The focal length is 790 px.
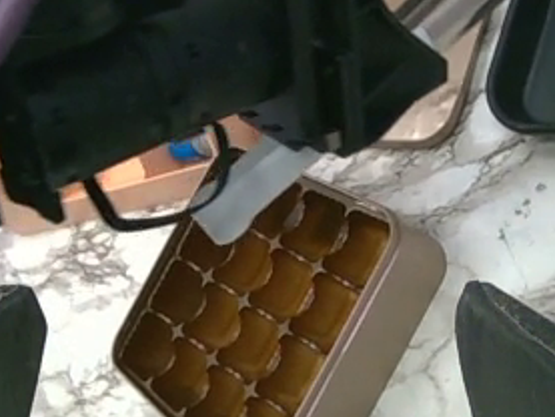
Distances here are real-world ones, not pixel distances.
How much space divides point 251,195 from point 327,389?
13.9 cm

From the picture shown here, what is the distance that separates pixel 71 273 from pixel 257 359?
307 millimetres

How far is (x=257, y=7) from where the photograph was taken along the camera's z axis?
310mm

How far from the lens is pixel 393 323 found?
18.29 inches

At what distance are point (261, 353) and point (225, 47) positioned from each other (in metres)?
0.25

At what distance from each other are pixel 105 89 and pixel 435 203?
0.934ft

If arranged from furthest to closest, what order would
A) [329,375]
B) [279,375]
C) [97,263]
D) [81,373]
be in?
[97,263]
[81,373]
[279,375]
[329,375]

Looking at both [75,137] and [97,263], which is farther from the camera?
[97,263]

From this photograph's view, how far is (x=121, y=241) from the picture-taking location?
713mm

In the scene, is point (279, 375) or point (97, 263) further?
point (97, 263)

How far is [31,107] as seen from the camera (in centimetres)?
26.6

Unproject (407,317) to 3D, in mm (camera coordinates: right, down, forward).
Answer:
(78, 65, 472)

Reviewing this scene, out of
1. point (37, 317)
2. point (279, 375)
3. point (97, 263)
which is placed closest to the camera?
point (37, 317)

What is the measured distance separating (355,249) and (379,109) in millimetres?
143

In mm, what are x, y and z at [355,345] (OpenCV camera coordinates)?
(45, 78, 450)

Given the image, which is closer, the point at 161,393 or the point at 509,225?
the point at 509,225

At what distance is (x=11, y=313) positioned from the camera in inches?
5.19

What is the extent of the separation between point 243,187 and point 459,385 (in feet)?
0.60

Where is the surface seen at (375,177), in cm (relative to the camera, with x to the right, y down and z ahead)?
(6.8, -2.2, 54.8)

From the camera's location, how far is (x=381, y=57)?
0.35m

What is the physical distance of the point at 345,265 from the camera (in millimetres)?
484

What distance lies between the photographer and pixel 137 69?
0.28 metres

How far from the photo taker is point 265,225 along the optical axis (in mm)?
536
